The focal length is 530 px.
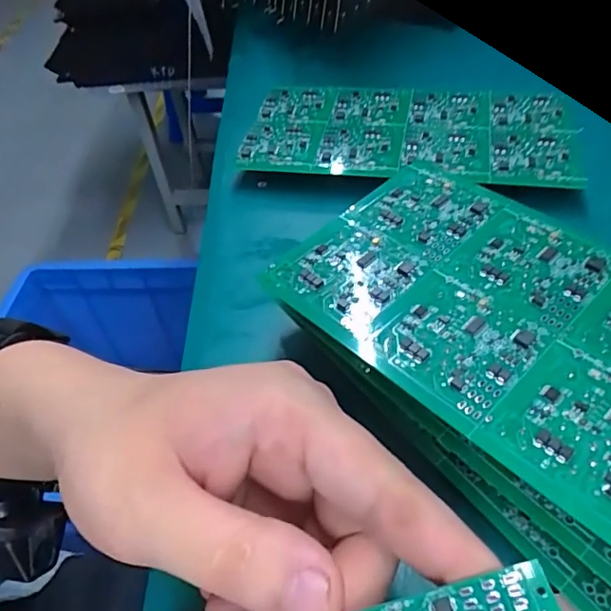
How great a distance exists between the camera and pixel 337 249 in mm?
232

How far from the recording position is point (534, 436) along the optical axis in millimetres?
169

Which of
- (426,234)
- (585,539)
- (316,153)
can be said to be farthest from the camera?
(316,153)

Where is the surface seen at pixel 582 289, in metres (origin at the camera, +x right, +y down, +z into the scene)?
(0.108, -0.006, 0.206)

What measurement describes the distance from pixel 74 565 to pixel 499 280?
35.6cm

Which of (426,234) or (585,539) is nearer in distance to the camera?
(585,539)

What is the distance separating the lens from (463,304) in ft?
0.680

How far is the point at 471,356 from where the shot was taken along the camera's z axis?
192 millimetres

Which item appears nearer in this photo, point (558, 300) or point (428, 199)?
point (558, 300)

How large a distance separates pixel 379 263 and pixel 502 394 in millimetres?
74

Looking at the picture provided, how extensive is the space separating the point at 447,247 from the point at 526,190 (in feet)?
0.371

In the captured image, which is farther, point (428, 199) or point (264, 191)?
point (264, 191)

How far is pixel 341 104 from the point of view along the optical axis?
1.217 ft

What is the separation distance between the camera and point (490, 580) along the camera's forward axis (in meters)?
0.137

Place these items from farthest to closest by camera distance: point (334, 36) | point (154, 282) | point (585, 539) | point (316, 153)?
point (154, 282) → point (334, 36) → point (316, 153) → point (585, 539)

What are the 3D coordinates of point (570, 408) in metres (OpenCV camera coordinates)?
(0.088, 0.034, 0.175)

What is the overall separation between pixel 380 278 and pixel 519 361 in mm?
63

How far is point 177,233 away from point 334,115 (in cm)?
115.7

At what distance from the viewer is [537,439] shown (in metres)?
0.168

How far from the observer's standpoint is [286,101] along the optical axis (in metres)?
0.383

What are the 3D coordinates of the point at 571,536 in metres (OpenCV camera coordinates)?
(0.085, 0.074, 0.169)

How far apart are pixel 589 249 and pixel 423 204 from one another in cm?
7.3

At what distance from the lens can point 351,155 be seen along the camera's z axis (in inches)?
13.32
